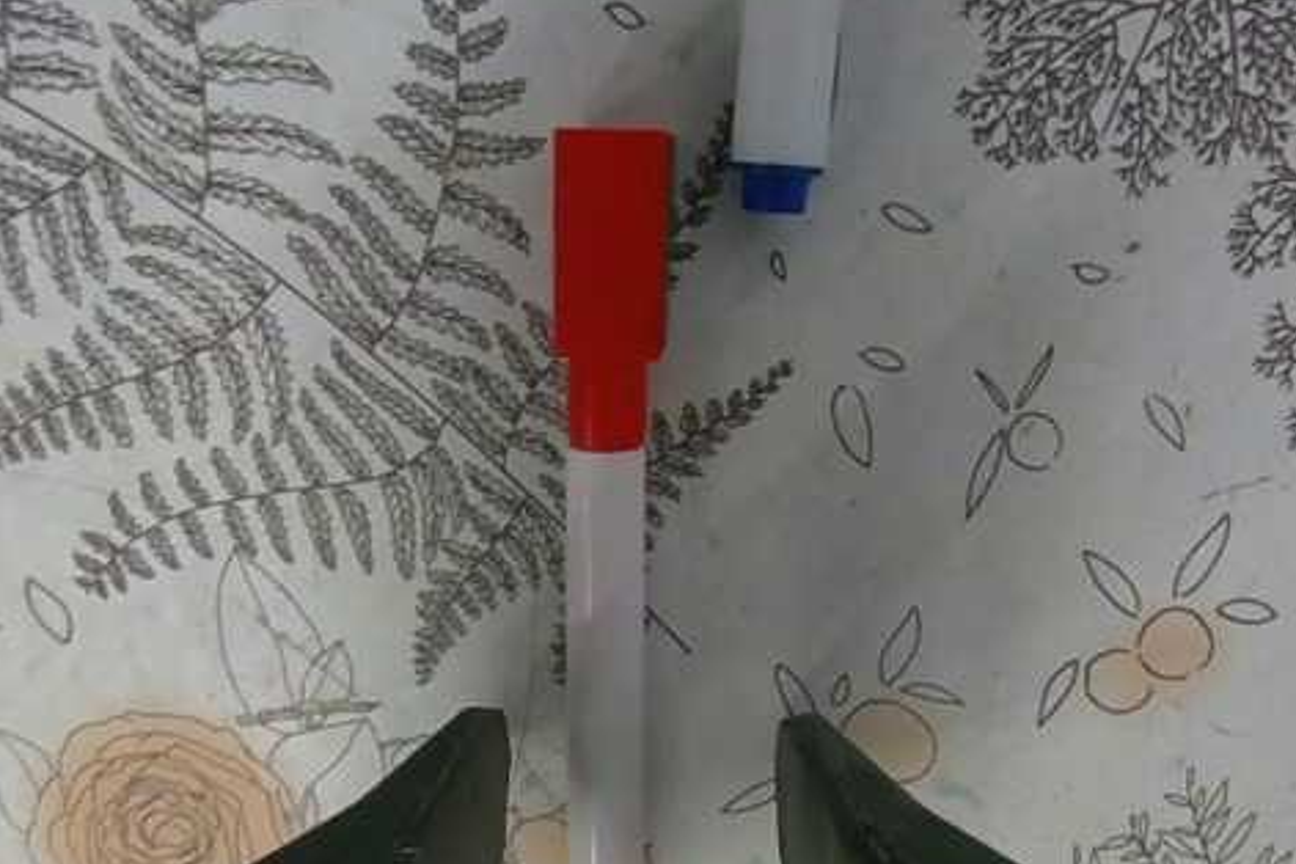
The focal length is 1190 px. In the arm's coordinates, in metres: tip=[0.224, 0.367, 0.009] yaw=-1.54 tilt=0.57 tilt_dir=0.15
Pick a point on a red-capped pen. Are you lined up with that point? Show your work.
Red-capped pen: pixel (606, 559)
Going straight down, the gripper lands at: (640, 741)
Offset right in the image ~ -0.004 m
Offset up in the image ~ 0.024 m
Image right, in the arm's axes = (cos(yaw), sin(yaw)) = (cos(-1.54), sin(-1.54)) = (0.031, -1.000)
Image up, in the arm's axes = (-sin(yaw), cos(yaw)) = (1.000, 0.031)
Move = offset right * image right + offset up * image up = -0.004 * (0.031, -1.000) + 0.024 * (1.000, 0.031) = (0.024, 0.005) m
Goal = tip + move = (0.224, 0.367) + (0.024, 0.005) = (0.248, 0.372) m
Length of the move = sqrt(0.024**2 + 0.005**2) = 0.025 m
Lined up (within 0.02 m)? 0.025 >= 0.02, so no
